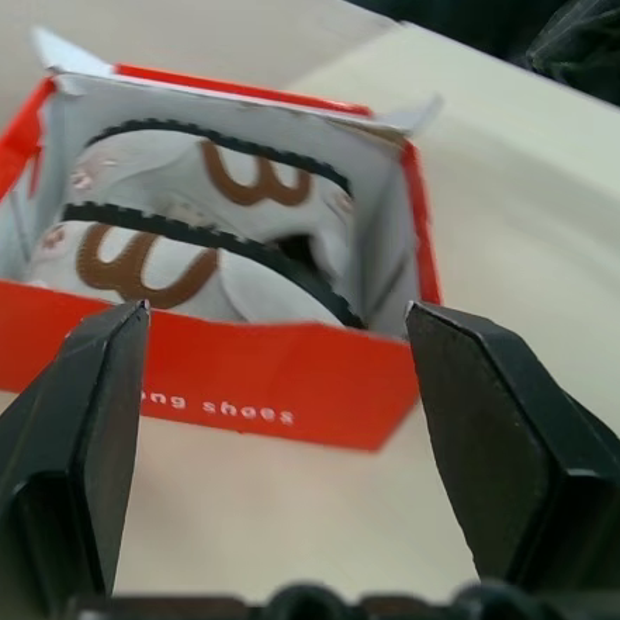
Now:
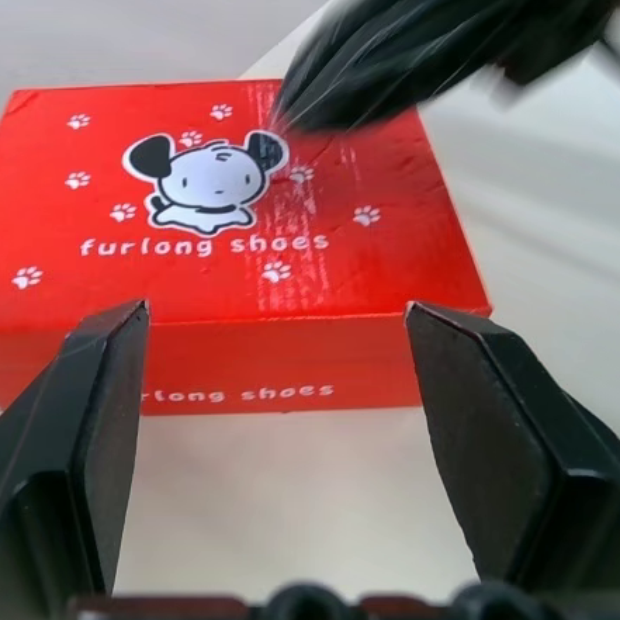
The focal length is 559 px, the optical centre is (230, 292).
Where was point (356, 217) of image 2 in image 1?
moved
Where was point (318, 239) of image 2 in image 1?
moved
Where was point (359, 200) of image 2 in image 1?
moved
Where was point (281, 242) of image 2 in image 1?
moved
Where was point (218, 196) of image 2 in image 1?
moved
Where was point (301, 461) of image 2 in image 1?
[254, 479]
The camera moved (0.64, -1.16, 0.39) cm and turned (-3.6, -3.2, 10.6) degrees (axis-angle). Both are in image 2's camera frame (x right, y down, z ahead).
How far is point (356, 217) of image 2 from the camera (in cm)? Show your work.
Match in image 1: it moved, so can't triangulate
Estimated depth ≈ 21.8 cm
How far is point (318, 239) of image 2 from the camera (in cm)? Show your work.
Match in image 1: it moved, so can't triangulate
Estimated depth ≈ 21.2 cm
